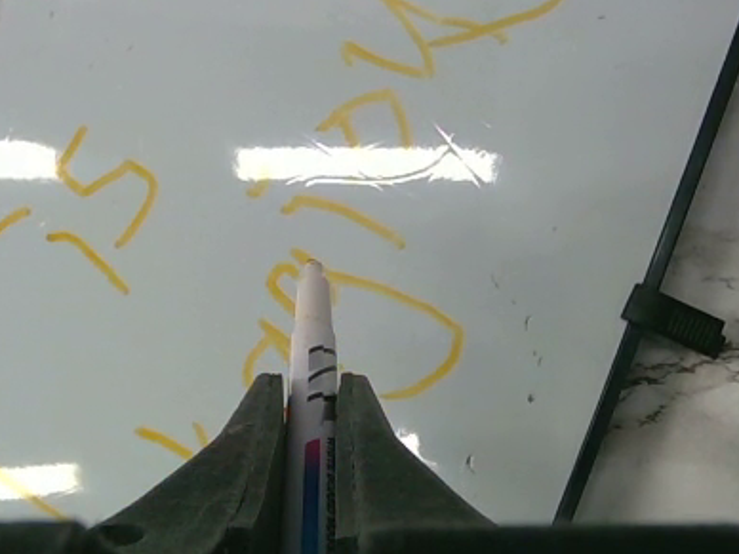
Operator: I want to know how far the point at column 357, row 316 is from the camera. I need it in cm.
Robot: 27 centimetres
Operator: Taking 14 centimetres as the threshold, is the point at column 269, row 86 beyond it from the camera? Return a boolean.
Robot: true
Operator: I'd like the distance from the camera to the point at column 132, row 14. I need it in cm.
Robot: 30 centimetres
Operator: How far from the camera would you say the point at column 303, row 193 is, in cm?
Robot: 28 centimetres
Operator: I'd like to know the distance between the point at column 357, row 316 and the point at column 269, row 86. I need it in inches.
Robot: 4 inches
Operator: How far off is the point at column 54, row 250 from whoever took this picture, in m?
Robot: 0.30 metres
